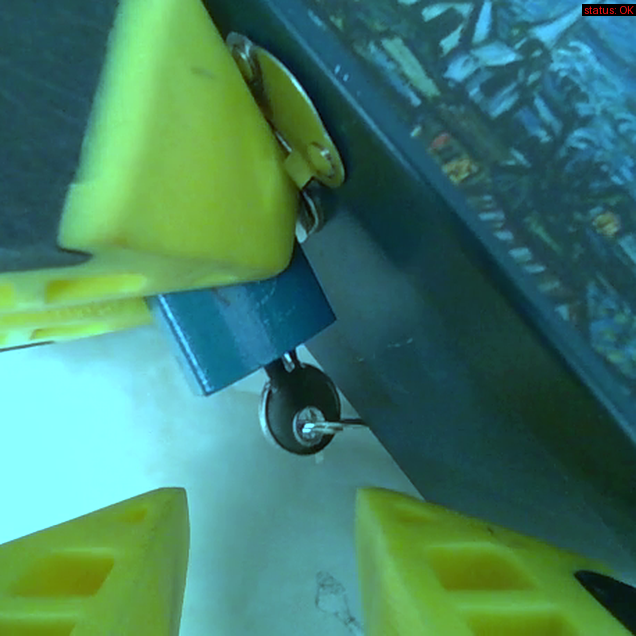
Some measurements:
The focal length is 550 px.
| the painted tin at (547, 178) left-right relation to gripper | Right. |
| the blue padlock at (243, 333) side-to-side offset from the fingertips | Left: 0.4 cm. |
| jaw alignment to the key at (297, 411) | Right: 0.4 cm, up: 1.5 cm. |
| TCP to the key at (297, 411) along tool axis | 0.9 cm. |
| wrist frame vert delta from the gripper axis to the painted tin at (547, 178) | Up: 5.8 cm. |
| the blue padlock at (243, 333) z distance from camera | 8.1 cm. |
